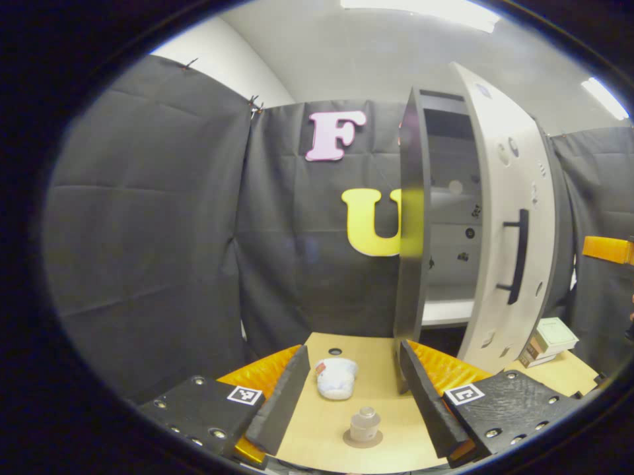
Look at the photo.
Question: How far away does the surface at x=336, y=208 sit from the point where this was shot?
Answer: That's 88.9 cm.

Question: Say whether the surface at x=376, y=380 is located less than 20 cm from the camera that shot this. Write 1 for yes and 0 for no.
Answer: 0

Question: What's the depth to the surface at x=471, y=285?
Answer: About 57.4 cm from the camera.

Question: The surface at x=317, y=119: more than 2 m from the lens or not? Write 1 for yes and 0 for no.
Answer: 0

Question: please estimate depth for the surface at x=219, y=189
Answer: 86.8 cm from the camera.

